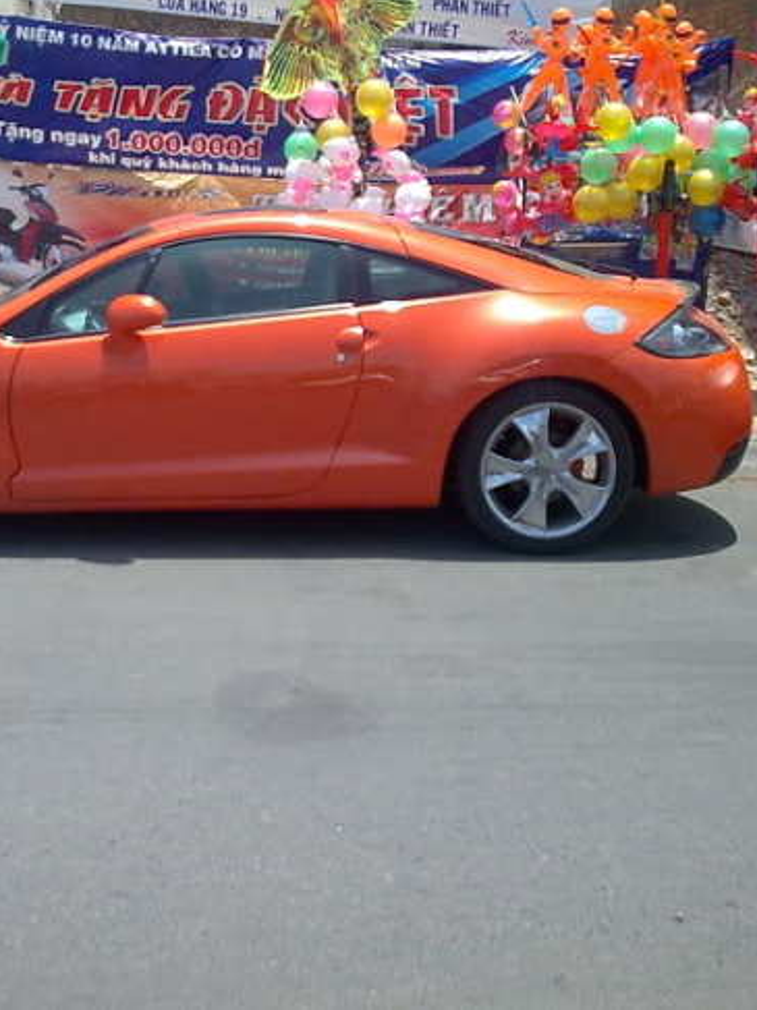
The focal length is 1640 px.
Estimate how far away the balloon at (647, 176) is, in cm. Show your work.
Edges: (625, 173), (664, 173)
Real size ~ 22.0 cm
Apparent size = 664 - 625 = 39 px
Distance = focal length * real size / apparent size = 1640 * 22.0 / 39 = 925.1 cm
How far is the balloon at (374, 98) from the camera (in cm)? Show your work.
Edges: (374, 77), (374, 119)
Real size ~ 25.7 cm
Apparent size = 119 - 77 = 42 px
Distance = focal length * real size / apparent size = 1640 * 25.7 / 42 = 1003.5 cm
